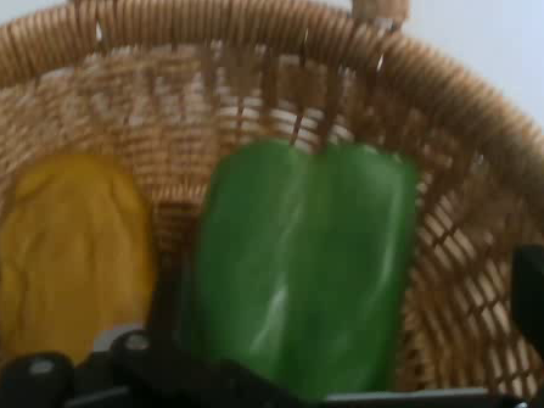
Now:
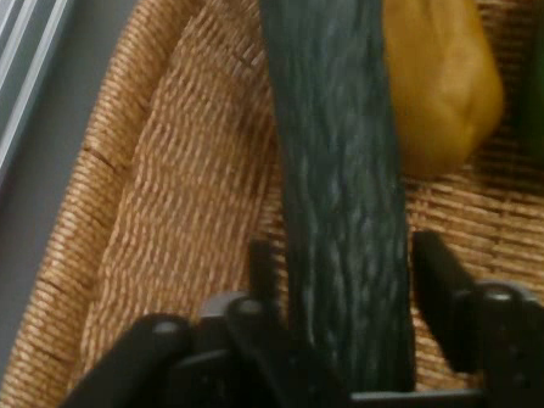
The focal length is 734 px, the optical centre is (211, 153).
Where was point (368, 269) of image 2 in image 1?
out of view
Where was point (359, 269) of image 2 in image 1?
out of view
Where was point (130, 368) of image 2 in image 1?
on the gripper
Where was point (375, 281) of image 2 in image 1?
out of view
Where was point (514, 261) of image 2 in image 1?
out of view
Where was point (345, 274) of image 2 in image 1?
out of view
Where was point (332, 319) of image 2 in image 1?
out of view
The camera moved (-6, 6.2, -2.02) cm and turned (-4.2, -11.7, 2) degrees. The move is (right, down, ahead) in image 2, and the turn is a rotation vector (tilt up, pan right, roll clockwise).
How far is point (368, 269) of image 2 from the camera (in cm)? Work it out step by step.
Match in image 1: out of view, so can't triangulate
Depth by eye ≈ 16.2 cm
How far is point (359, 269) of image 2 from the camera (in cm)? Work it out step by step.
Match in image 1: out of view, so can't triangulate
Depth by eye ≈ 16.2 cm
